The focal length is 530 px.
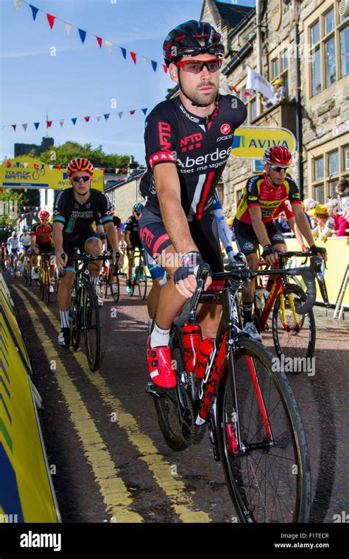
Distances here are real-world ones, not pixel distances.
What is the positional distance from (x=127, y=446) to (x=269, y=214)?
425 centimetres

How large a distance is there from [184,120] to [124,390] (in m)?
2.71

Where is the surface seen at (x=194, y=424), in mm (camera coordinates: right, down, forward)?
(113, 814, 2967)

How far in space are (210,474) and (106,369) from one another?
2.80 metres

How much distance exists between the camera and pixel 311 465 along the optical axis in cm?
322

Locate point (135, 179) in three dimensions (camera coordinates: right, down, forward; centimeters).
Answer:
(-376, -951, 5056)

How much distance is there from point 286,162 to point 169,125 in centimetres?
358

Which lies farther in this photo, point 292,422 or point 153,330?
point 153,330

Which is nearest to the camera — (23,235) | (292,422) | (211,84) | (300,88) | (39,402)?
(292,422)

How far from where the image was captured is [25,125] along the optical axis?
21000mm

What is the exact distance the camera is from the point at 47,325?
905cm

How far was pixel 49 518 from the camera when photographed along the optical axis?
2.30m

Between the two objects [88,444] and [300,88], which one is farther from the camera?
[300,88]

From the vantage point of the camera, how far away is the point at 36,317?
10023 millimetres

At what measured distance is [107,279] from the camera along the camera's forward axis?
13.1 meters

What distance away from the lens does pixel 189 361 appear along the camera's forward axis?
10.4 ft

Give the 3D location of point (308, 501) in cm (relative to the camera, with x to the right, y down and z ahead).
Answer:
(52, 87, 207)

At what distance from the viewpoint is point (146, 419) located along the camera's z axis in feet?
13.8

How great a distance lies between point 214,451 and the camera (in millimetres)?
2732

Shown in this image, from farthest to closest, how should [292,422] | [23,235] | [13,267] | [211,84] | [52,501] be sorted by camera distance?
1. [13,267]
2. [23,235]
3. [211,84]
4. [52,501]
5. [292,422]

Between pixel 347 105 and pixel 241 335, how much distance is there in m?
13.2

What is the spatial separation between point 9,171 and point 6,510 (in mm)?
25109

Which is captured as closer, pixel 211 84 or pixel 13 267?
pixel 211 84
